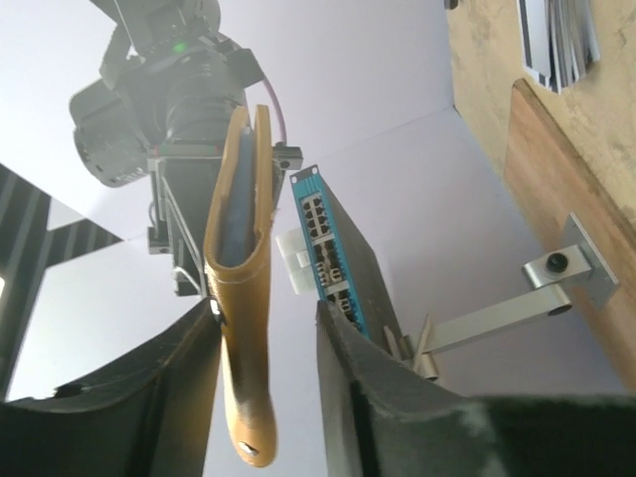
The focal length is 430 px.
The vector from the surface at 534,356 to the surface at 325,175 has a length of 0.574 metres.
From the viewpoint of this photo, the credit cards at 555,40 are 0.390 metres away.
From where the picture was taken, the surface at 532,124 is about 0.553 metres away.
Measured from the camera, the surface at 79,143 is 0.289 metres away.
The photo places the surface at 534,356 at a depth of 0.682 metres.
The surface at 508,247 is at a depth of 0.792 metres.
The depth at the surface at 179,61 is 0.279 metres.
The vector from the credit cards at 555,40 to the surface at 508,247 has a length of 0.465 metres.
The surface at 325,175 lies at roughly 1.022 metres from the camera.
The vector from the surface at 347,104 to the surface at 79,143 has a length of 0.719 metres.
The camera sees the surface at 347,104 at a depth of 0.933 metres.
